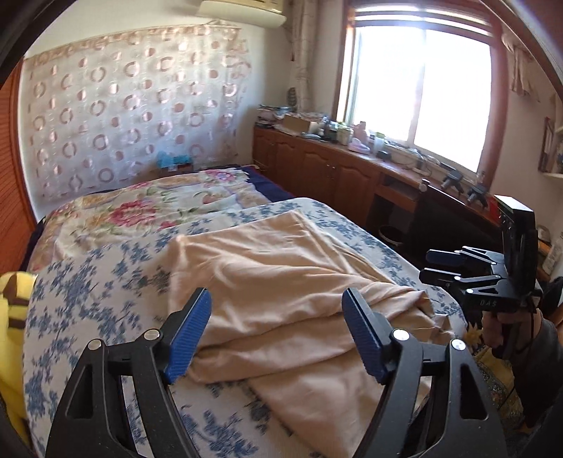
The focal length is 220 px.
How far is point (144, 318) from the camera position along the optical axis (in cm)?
22.8

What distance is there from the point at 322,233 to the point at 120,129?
1942mm

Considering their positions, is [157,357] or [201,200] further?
[201,200]

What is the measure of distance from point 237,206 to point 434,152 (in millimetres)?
1488

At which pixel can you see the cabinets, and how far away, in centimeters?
[316, 168], 164.4 centimeters

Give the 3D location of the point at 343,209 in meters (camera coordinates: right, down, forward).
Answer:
(0.496, -0.204, 1.559)

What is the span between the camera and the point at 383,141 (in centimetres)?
142.8

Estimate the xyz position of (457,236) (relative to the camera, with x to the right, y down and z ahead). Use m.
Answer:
(0.676, -0.003, 0.608)

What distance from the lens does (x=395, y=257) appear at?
355 mm

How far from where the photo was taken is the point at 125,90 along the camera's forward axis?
1.176m

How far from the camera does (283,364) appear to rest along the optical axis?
18.8 centimetres

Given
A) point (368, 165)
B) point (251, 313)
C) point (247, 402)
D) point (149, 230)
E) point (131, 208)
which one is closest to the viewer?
point (247, 402)

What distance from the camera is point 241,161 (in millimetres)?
2241

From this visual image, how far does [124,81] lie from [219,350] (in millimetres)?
2077

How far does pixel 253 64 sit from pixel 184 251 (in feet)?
7.445

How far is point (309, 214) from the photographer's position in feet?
1.497

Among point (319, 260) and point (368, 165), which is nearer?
point (319, 260)

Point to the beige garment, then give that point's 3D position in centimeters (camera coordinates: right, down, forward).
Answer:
(282, 282), at (0.6, 5.4, 25.9)

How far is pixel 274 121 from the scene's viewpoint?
1.917 m

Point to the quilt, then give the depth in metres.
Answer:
(141, 208), 0.947 metres
